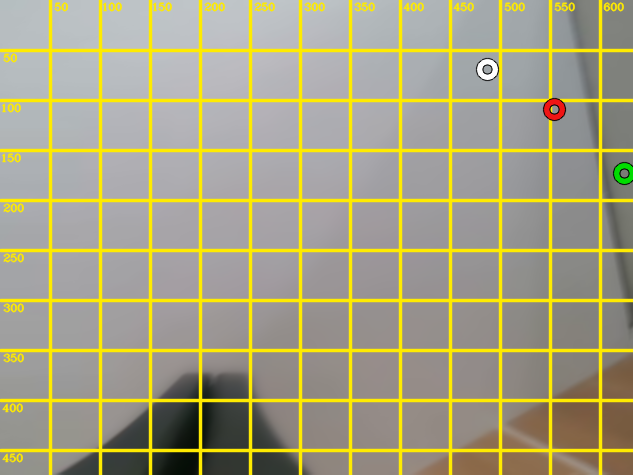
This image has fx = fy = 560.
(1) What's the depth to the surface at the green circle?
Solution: 76.5 centimetres
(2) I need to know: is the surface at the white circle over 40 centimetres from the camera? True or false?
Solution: True
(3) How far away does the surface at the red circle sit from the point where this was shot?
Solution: 76.3 centimetres
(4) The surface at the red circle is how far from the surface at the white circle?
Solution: 12.2 centimetres
